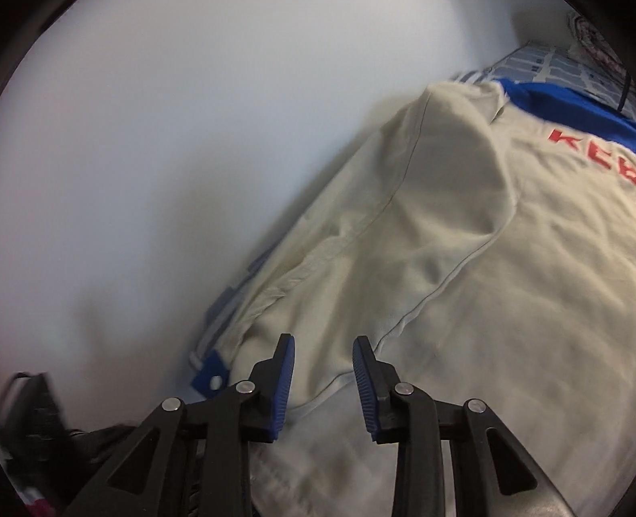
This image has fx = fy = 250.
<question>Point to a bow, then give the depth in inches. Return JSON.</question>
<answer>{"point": null, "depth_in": null}</answer>
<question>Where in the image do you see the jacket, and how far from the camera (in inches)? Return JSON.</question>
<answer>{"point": [439, 246], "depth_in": 6.7}</answer>
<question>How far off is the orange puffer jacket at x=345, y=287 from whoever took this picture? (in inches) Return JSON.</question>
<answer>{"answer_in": null}</answer>
